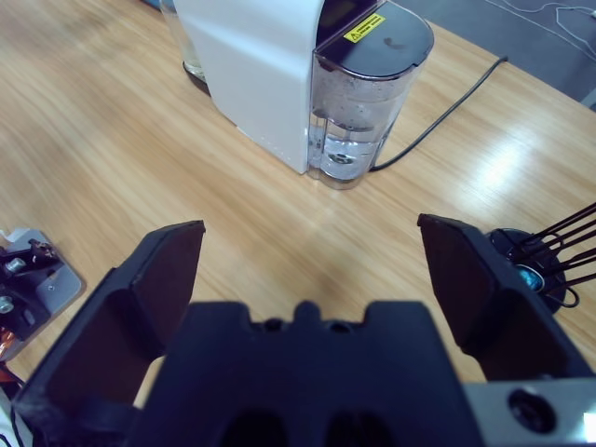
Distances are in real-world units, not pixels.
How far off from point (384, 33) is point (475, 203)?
0.24 metres

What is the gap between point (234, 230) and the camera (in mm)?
339

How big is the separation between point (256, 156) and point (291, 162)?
56 millimetres

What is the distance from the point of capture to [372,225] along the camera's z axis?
13.68 inches

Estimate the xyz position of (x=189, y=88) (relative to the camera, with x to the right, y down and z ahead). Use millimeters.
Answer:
(-180, -230, 427)

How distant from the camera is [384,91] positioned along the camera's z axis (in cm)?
22.3

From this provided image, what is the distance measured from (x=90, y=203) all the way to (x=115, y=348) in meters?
0.36

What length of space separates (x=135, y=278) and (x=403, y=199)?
1.126ft

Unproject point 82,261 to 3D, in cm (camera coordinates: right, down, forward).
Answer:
(-25.8, 2.9, 31.7)

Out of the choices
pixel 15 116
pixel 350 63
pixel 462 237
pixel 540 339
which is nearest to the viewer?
pixel 540 339

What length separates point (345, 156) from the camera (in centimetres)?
30.7

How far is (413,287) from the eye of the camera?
319mm

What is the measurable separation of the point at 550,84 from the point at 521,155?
1771mm

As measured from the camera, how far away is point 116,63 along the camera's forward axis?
444mm

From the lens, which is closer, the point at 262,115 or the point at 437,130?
the point at 262,115

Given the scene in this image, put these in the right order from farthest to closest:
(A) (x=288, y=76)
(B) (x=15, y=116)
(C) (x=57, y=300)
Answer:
(B) (x=15, y=116), (C) (x=57, y=300), (A) (x=288, y=76)

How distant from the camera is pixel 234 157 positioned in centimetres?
38.0

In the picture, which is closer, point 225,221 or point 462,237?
point 462,237

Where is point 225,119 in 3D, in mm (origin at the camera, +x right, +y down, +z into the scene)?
(-117, -171, 406)

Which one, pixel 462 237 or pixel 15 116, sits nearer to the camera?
pixel 462 237

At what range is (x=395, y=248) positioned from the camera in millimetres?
337

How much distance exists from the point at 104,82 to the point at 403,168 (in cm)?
47.7

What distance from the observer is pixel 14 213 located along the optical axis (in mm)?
337
